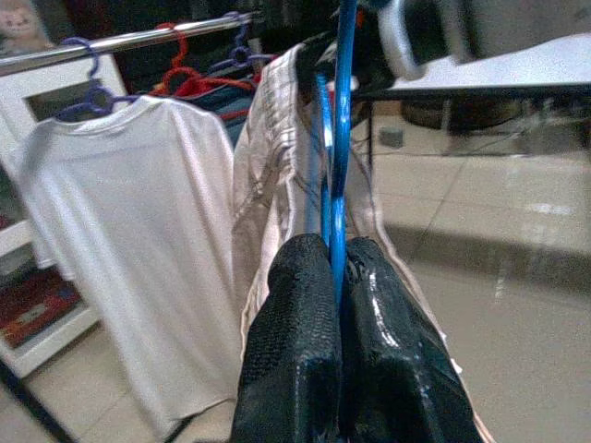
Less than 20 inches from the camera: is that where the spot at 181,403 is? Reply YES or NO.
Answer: NO
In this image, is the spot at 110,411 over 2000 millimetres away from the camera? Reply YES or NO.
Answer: NO
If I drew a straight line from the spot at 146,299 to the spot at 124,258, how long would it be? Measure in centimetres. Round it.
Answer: About 10 centimetres, straight-line.
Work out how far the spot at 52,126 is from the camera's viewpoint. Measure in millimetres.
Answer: 574 millimetres.
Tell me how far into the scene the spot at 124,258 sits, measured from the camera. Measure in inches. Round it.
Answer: Maybe 28 inches.
